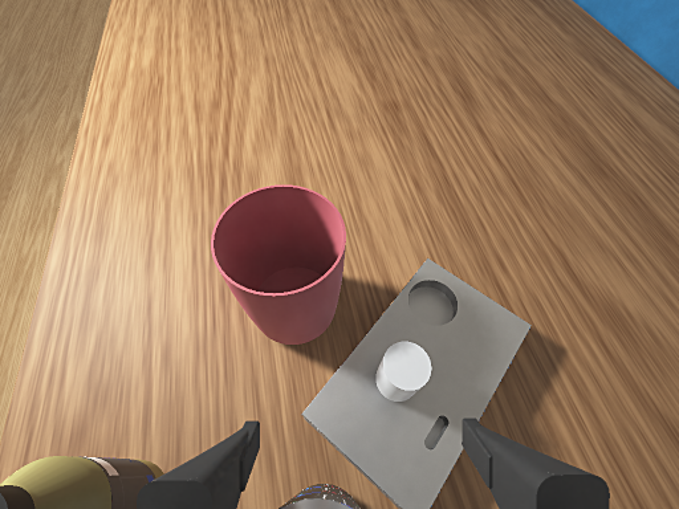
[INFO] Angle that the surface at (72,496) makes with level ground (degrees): 61
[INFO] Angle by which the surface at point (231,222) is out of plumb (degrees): 1
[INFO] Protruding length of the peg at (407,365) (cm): 4
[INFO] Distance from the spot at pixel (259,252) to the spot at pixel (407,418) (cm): 16
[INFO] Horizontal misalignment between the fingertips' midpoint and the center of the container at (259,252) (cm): 11
